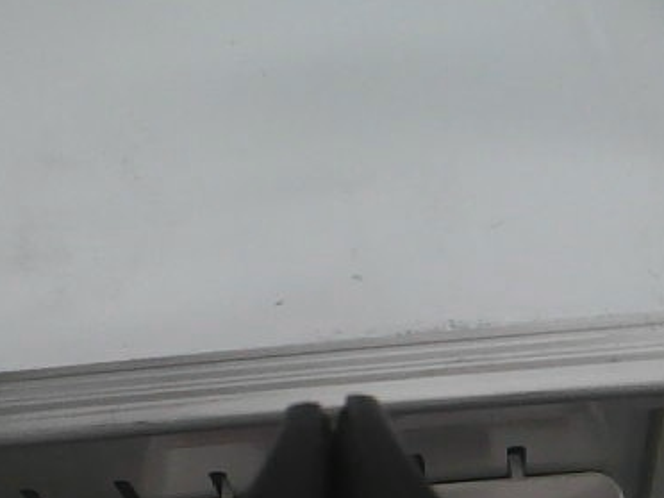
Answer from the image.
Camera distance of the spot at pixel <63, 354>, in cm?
24.4 centimeters
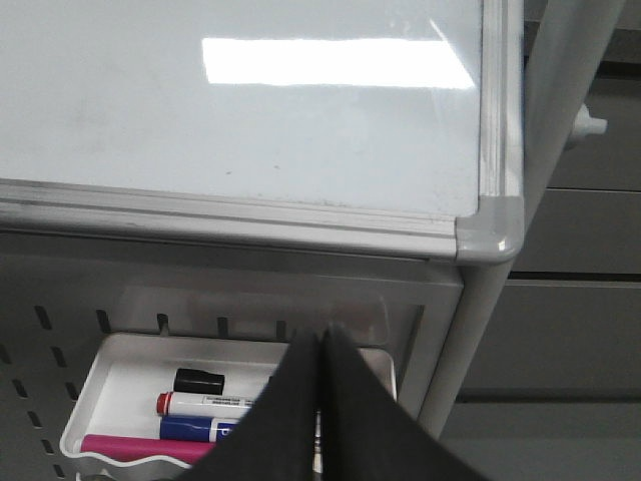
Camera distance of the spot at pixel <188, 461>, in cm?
29.9 centimeters
